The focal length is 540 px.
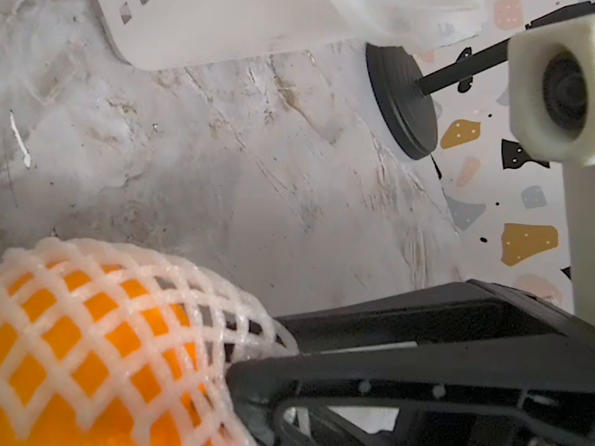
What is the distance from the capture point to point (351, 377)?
0.14 meters

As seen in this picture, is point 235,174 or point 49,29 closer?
point 49,29

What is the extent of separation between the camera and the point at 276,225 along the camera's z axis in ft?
0.96

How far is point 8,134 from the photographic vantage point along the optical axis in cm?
15.7

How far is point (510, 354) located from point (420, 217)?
36.9cm

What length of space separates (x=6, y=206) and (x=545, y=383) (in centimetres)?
14.3

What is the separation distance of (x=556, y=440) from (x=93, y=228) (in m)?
0.14

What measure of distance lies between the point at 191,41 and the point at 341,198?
0.20 meters

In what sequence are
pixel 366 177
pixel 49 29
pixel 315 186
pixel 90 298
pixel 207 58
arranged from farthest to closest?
pixel 366 177 → pixel 315 186 → pixel 207 58 → pixel 49 29 → pixel 90 298

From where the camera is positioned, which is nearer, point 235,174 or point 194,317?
point 194,317

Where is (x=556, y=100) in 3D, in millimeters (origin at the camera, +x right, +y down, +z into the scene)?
(58, -28, 150)

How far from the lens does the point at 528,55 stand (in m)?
0.15

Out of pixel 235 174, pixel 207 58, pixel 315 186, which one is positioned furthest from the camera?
pixel 315 186

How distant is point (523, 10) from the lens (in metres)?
0.60

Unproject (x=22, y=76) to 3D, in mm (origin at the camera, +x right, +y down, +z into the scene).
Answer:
(-95, -48, 168)

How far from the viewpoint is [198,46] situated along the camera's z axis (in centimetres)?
19.7

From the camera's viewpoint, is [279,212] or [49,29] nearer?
[49,29]

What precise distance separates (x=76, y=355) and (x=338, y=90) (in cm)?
34.9

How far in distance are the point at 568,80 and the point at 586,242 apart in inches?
1.61

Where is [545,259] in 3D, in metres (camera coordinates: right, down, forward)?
(0.233, 0.032, 0.631)

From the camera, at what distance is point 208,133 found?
0.26m

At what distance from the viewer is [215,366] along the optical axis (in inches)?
5.06

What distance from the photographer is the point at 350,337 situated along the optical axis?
0.540 ft
